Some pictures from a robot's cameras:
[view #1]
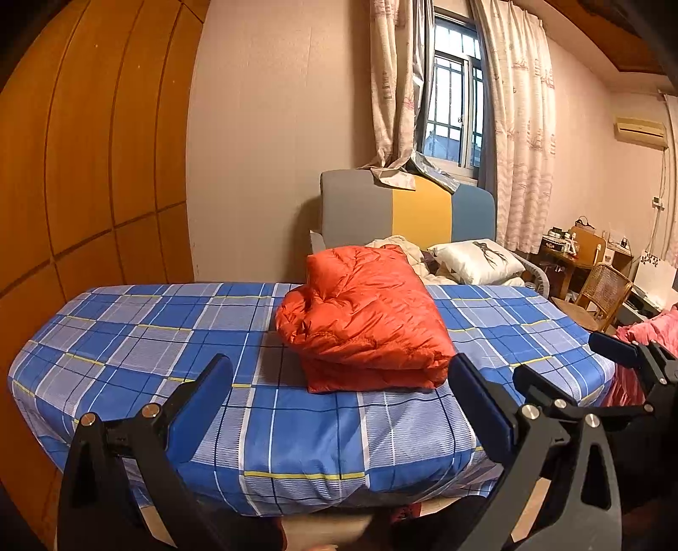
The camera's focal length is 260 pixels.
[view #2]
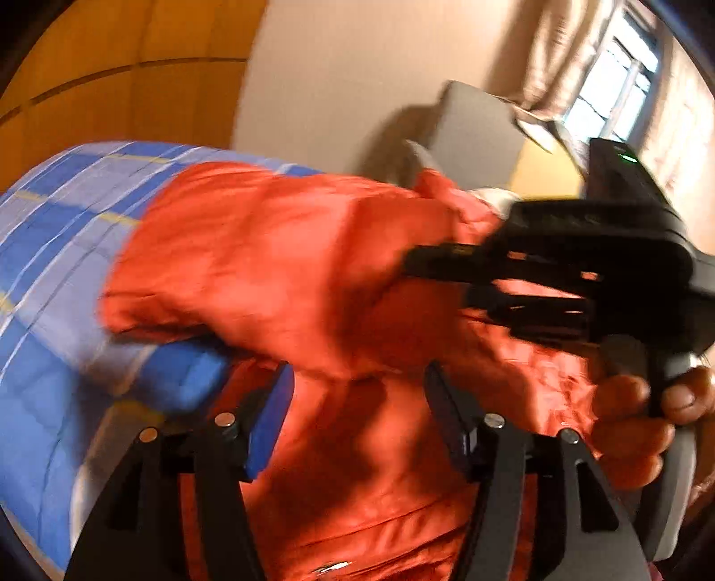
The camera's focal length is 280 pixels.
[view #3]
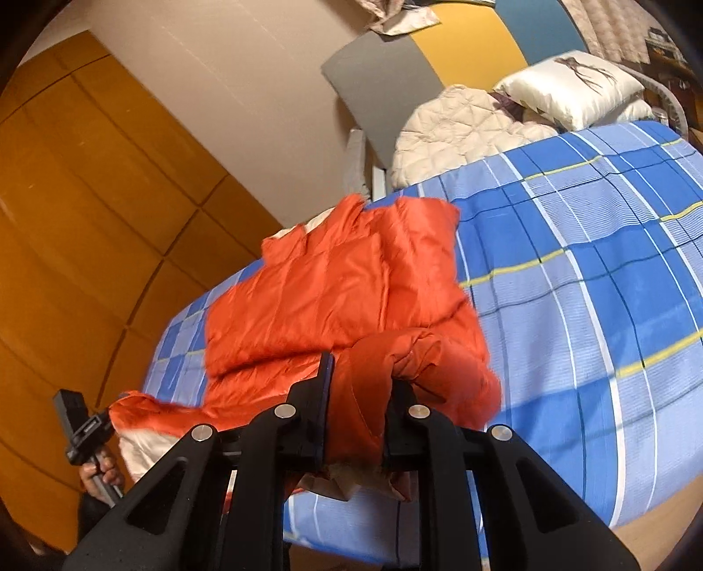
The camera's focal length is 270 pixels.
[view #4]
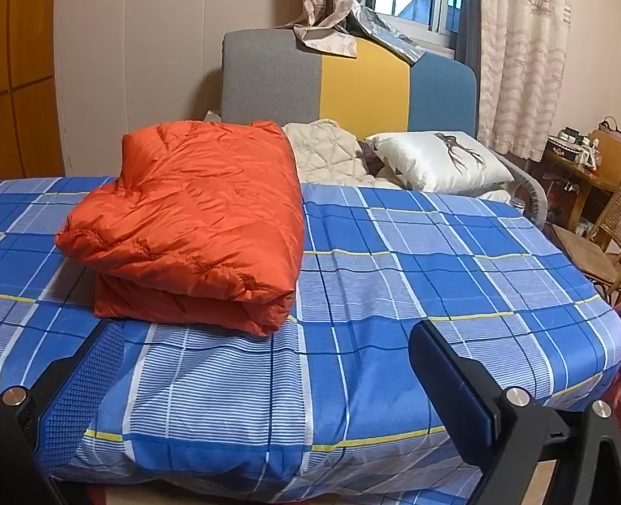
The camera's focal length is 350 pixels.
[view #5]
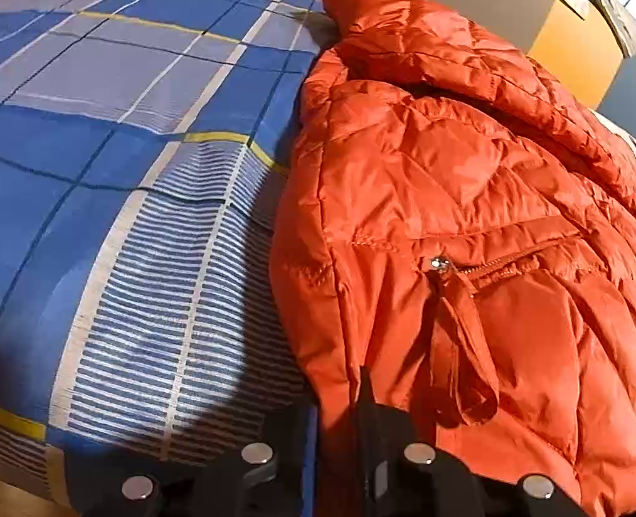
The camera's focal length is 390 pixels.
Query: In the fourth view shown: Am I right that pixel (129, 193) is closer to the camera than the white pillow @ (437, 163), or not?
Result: Yes
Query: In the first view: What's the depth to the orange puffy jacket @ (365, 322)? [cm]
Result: The depth is 36.4 cm.
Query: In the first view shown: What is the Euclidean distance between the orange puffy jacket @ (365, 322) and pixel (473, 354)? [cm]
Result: Estimated: 30.9 cm.
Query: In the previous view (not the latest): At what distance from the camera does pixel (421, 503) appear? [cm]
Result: Somewhere near 55.7 cm.
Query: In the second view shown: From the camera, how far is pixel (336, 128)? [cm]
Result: About 118.7 cm from the camera.
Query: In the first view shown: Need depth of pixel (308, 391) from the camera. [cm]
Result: I'd estimate 40.0 cm.
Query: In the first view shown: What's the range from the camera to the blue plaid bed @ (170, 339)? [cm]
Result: 48.7 cm from the camera.
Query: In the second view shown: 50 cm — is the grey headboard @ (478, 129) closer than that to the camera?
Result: No
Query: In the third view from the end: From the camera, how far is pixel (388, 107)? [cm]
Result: Estimated at 86.0 cm.
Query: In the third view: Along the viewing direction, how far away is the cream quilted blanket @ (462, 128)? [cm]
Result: Looks like 69.8 cm.
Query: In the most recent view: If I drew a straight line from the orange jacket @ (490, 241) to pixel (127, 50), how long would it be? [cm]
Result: Straight line: 28.4 cm.
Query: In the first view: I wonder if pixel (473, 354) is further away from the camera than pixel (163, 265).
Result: No
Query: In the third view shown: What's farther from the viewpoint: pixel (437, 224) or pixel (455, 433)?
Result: I think pixel (437, 224).
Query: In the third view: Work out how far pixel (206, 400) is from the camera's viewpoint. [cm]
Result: Roughly 41.1 cm from the viewpoint.
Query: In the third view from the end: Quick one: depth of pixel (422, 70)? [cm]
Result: 72.6 cm.
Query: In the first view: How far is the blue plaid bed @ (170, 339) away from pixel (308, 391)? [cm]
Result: Somewhere around 34.3 cm.
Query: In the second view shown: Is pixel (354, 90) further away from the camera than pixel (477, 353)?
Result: Yes
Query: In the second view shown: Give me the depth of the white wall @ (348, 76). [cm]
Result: Approximately 99.0 cm.
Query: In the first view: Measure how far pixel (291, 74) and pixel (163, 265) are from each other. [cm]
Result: The distance is about 144.1 cm.
